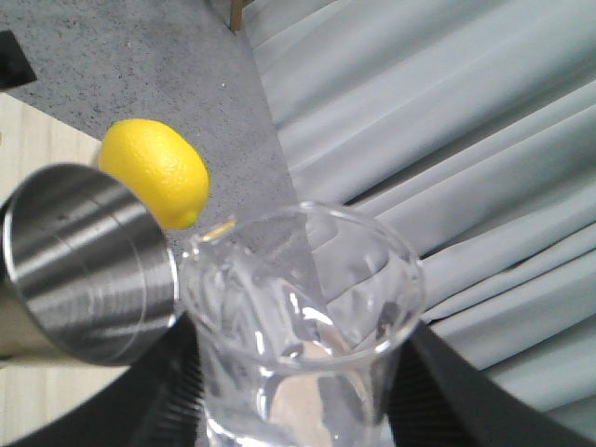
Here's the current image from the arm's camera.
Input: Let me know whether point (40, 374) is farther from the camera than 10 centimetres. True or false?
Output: True.
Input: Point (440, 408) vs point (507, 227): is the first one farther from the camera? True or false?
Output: False.
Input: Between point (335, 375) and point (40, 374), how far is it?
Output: 20.5 centimetres.
